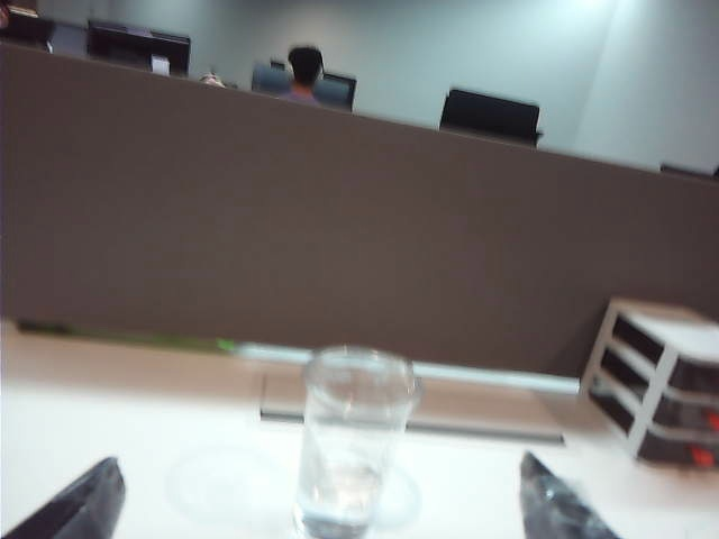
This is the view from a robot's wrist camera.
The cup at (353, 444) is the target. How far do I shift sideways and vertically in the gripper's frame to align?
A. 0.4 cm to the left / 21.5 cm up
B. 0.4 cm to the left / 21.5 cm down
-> B
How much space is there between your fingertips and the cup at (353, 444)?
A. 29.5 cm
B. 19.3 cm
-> A
